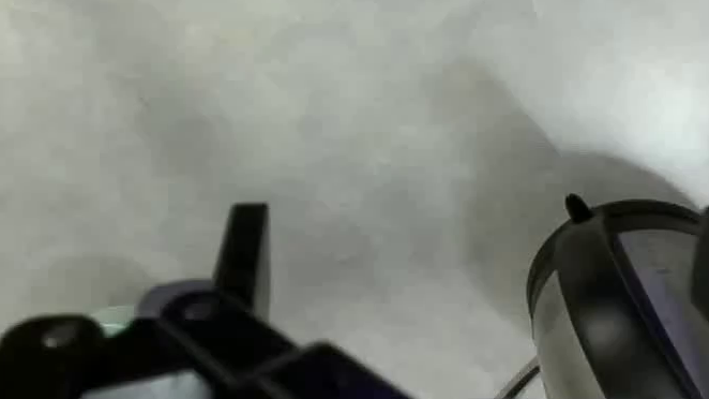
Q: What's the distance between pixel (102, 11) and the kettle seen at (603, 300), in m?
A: 0.413m
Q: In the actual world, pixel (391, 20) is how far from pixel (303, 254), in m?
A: 0.211m
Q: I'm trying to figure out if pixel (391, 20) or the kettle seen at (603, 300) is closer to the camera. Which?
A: the kettle seen at (603, 300)
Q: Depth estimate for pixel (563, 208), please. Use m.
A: 0.613m
